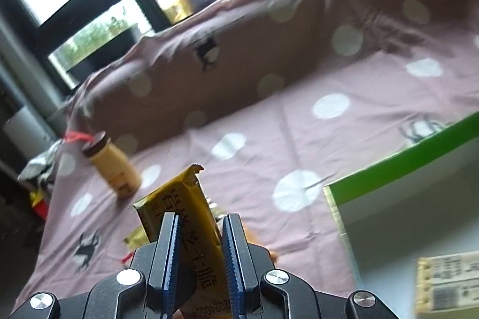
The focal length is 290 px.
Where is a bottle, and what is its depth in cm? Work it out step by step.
Position in the image: (111, 162)
Edges: (92, 139), (135, 192)
Span in the image = sqrt((135 - 92)^2 + (192 - 139)^2) = 68 px
True span: about 14.3 cm
Depth = focal length * true span / span in the image = 290 * 14.3 / 68 = 61.0 cm
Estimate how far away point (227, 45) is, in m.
0.65
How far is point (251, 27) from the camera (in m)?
0.62
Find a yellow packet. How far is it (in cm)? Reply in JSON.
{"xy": [207, 316], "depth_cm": 12.1}
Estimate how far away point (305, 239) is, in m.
0.31
